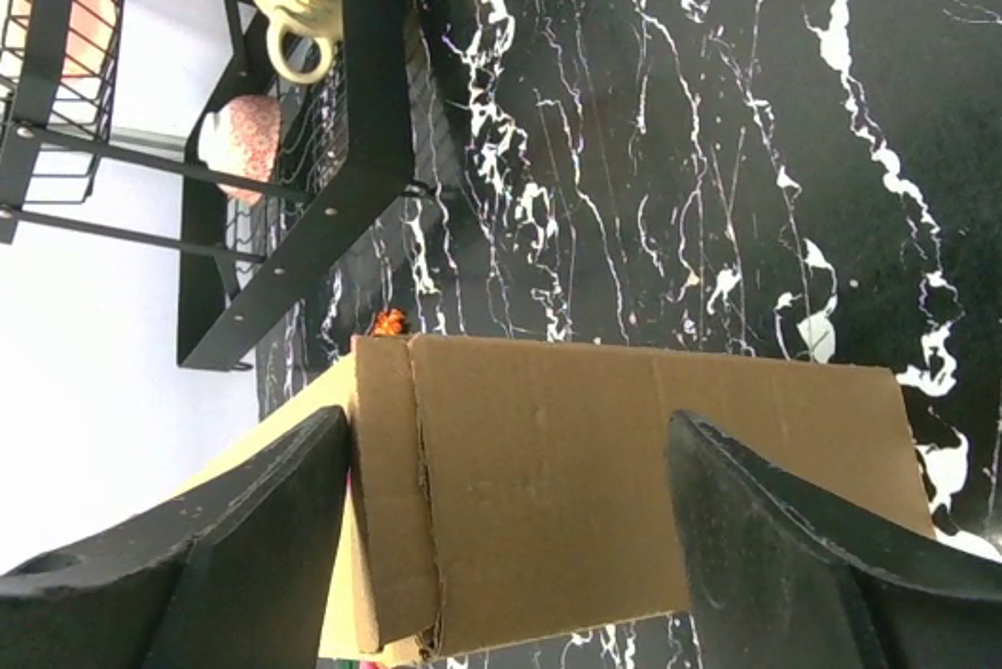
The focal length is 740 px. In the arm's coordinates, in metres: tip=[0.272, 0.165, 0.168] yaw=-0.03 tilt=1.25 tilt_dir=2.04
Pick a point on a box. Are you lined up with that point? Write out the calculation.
Box: pixel (512, 518)
Spot straight below the gripper: (531, 428)
Gap right in the image ≈ 0.000 m
Gap up in the image ≈ -0.018 m
Image right, in the arm's axes = (cos(yaw), sin(yaw)) = (cos(-0.03), sin(-0.03)) = (1.000, -0.030)
Image up, in the arm's axes = (-sin(yaw), cos(yaw)) = (0.030, 1.000)
Move = gap right × image right + gap up × image up = 0.000 × (1.000, -0.030) + (-0.018) × (0.030, 1.000) = (-0.001, -0.018) m
Target = tip + move = (0.272, 0.165) + (-0.001, -0.018) = (0.271, 0.147) m
Length of the move = √((-0.001)² + (-0.018)²) = 0.018 m
Lined up (within 0.02 m)? 0.018 < 0.02, so yes
